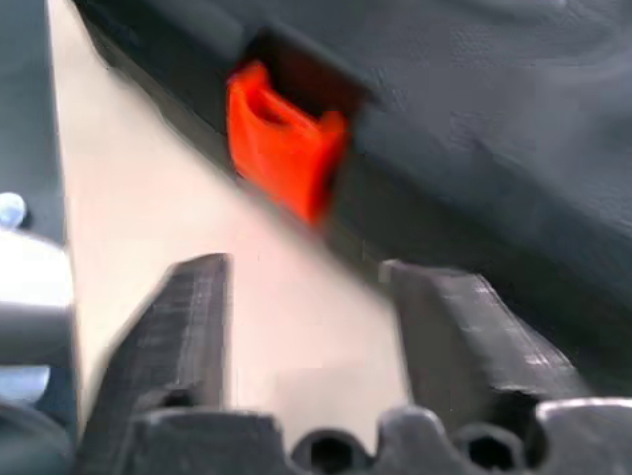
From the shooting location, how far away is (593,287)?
117 mm

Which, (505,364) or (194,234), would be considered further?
(194,234)

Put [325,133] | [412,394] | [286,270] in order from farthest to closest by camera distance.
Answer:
1. [286,270]
2. [325,133]
3. [412,394]

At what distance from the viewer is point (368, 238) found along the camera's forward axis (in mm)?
149

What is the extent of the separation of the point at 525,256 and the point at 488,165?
2.3 cm

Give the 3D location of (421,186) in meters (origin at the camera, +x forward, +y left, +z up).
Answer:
(0.126, -0.024, 0.012)

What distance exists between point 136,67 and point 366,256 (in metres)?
0.101

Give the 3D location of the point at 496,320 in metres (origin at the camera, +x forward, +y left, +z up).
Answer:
(0.078, -0.026, -0.012)

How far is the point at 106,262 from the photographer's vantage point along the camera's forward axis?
0.170 metres

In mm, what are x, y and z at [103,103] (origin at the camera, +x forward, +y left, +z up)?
(203, 83, 52)

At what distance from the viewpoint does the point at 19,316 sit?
34.5 centimetres

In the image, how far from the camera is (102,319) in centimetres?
16.0

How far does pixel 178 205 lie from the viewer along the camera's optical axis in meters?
0.183

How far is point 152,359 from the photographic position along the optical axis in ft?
0.224

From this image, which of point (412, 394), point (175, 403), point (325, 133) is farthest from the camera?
point (325, 133)

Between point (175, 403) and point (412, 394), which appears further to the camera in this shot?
point (412, 394)

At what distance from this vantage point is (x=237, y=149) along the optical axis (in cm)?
15.7

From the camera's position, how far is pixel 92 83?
20.8 cm

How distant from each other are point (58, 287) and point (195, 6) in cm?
29.3

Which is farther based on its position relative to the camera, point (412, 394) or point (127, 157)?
point (127, 157)

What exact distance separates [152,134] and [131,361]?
14.6cm

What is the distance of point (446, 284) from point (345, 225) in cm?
6.1

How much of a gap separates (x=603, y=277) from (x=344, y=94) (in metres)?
0.073
